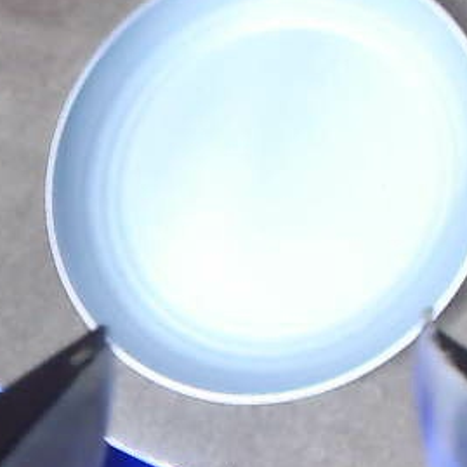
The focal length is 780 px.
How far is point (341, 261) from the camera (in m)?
0.332
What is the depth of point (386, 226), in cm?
33.1
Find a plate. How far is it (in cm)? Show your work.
Position in the image: (273, 171)
Opposite edges: (121, 23), (419, 320)
Apparent size = sqrt((419 - 121)^2 + (320 - 23)^2) = 421 px
Physical size ≈ 19.3 cm
Depth = focal length * physical size / apparent size = 780 * 19.3 / 421 = 35.8 cm
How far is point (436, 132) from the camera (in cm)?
33.5
